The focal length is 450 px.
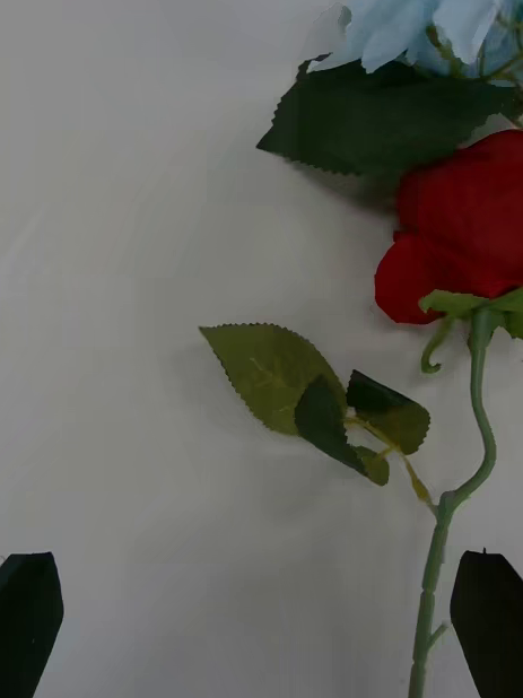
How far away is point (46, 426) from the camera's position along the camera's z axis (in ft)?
0.583

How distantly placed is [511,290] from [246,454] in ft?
0.410

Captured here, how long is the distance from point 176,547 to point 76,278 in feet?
0.399

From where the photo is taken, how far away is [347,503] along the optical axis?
20.9 cm

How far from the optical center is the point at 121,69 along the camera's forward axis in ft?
0.603

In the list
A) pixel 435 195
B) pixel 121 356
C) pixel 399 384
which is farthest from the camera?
pixel 399 384

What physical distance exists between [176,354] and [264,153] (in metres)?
0.099

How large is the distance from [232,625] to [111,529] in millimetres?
70

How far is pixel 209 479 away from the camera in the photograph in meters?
0.193

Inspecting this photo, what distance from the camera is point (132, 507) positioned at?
0.186 m

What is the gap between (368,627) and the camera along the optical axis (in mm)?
212

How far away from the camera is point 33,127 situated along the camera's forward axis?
0.176m

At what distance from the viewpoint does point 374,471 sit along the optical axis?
201 mm

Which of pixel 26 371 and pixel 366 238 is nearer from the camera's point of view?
pixel 26 371

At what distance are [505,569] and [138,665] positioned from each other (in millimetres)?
168

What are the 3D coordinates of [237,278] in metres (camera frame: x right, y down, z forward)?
(-0.010, -0.031, 0.196)

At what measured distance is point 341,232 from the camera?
0.681 ft

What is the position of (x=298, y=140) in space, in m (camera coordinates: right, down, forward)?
(0.017, -0.093, 0.196)

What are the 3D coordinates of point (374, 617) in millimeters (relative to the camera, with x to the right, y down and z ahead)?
(55, 130, 213)

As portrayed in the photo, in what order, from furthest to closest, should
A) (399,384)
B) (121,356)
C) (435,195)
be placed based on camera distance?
(399,384) → (121,356) → (435,195)

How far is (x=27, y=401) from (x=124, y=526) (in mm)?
66

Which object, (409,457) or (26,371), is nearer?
(26,371)

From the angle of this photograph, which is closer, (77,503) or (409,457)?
(77,503)
